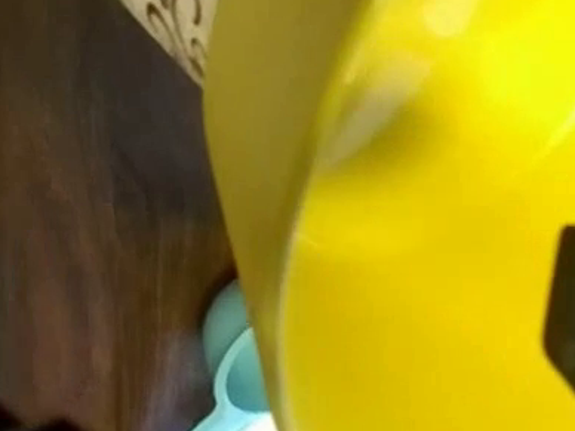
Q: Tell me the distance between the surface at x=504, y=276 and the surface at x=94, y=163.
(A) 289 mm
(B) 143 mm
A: (B)
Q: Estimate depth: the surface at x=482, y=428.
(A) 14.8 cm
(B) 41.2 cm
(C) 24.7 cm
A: (C)
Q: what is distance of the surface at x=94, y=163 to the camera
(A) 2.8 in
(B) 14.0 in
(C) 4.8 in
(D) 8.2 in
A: (B)
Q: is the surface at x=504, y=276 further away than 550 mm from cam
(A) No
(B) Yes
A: (A)
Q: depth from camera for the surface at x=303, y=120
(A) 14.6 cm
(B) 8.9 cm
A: (A)
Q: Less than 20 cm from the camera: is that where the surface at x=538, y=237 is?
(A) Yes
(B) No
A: (B)
